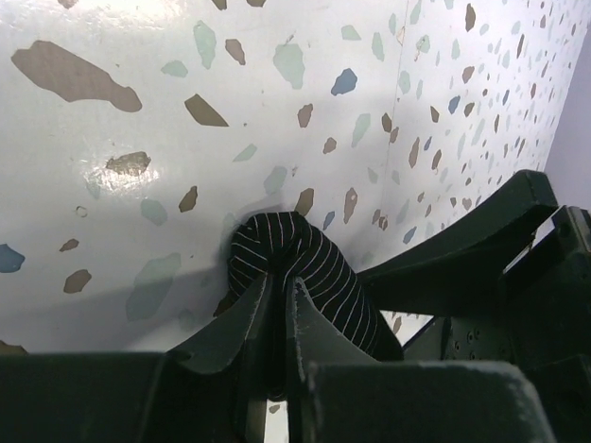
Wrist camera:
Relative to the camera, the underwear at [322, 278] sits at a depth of 6.3 inches.
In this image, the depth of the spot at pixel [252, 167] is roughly 5.9 inches.
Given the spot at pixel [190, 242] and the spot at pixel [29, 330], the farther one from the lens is the spot at pixel [190, 242].
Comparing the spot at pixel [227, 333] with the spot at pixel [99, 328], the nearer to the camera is the spot at pixel [227, 333].
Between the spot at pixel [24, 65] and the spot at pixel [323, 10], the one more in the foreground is the spot at pixel [24, 65].
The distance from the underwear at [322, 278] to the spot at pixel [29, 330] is 4.1 inches.
